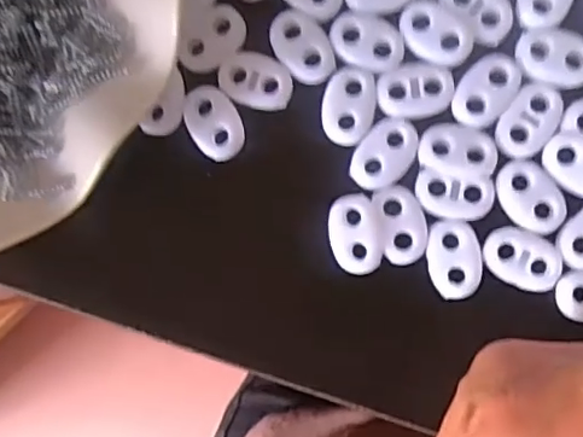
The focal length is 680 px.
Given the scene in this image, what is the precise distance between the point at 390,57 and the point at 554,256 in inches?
2.94

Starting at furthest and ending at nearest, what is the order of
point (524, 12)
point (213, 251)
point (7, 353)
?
point (7, 353) → point (213, 251) → point (524, 12)

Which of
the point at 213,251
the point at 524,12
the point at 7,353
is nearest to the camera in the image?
the point at 524,12

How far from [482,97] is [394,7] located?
0.037m

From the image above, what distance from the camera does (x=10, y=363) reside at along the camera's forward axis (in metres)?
1.037

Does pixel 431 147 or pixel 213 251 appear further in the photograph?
pixel 213 251

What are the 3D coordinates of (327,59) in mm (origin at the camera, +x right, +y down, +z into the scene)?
(11, -47, 200)

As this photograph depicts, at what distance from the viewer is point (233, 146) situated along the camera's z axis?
0.674ft

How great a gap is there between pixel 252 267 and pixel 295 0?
0.347ft

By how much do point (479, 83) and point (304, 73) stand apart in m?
0.051

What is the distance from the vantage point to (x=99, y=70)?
7.69 inches

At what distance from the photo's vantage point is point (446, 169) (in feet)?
0.637

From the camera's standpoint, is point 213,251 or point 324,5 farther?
point 213,251

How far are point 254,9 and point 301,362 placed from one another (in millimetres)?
138

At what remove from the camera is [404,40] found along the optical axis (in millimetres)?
198

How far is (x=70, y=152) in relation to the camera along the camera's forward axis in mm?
194

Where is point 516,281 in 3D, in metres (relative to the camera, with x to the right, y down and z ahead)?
(0.064, 0.018, 0.192)

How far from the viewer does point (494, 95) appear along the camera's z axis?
0.635 feet

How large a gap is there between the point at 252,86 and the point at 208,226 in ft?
0.228

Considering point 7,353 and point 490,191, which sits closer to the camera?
point 490,191

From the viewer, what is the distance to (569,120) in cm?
19.0

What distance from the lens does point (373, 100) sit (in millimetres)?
199

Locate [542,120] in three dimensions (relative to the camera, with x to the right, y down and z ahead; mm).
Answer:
(72, -28, 191)
